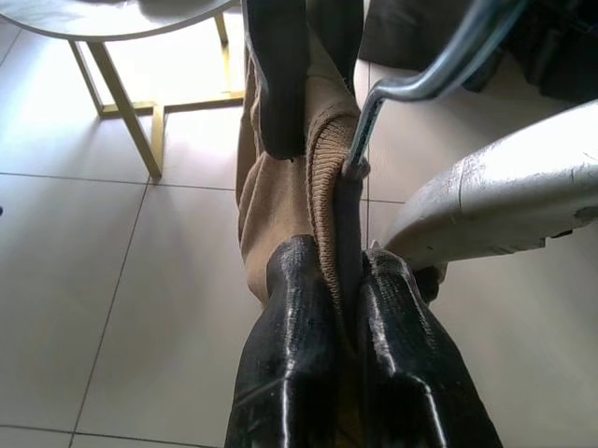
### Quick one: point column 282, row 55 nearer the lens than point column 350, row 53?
yes

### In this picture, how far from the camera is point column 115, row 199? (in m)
0.940 m

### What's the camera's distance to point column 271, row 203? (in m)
0.142 m

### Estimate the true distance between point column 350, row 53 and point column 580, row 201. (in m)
0.205 m

